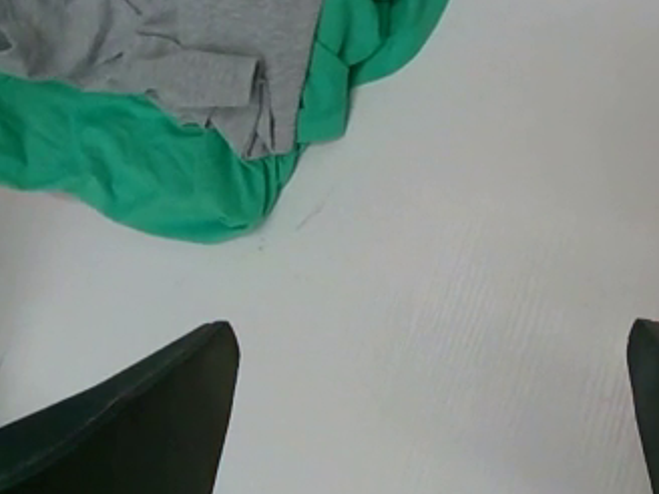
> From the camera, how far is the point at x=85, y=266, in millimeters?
Approx. 651 mm
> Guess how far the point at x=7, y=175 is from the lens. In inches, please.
Approx. 24.0 in
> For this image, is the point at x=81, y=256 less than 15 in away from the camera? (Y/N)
N
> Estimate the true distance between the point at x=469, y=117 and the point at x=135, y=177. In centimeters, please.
Approx. 25.2 cm
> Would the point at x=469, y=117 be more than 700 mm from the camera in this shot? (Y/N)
N
